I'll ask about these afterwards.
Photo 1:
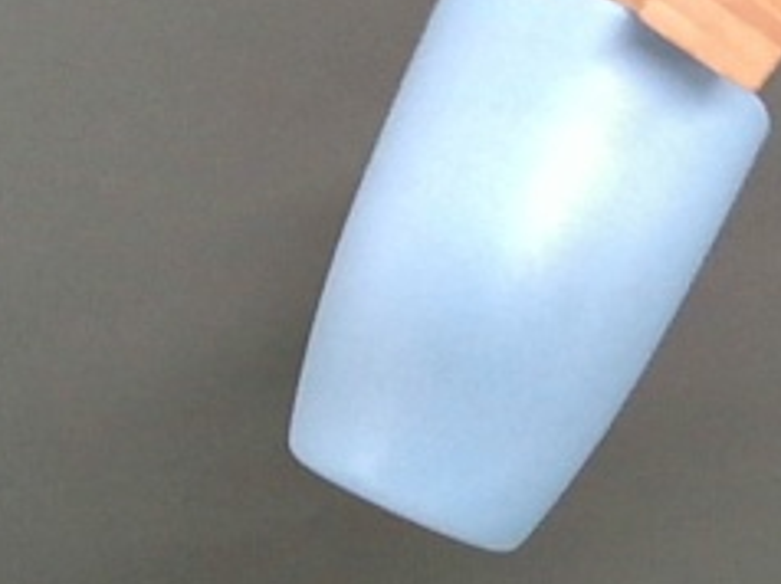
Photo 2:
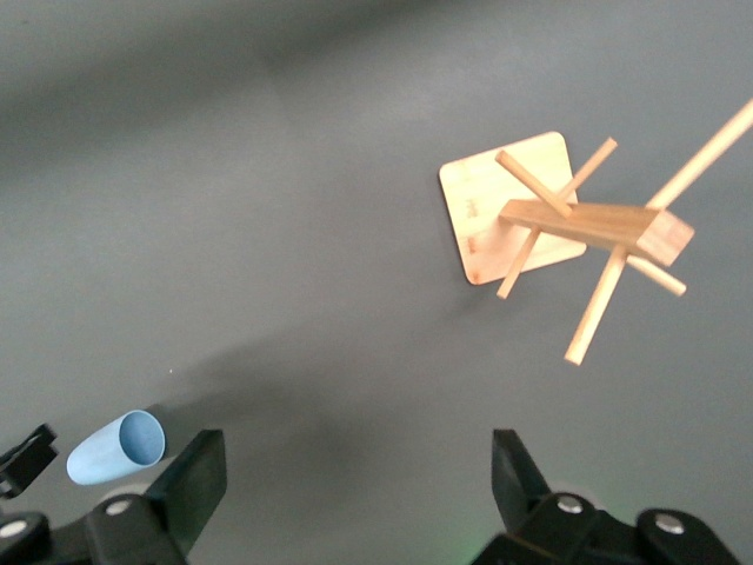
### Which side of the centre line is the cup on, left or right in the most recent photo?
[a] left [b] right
a

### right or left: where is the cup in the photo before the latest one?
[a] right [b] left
a

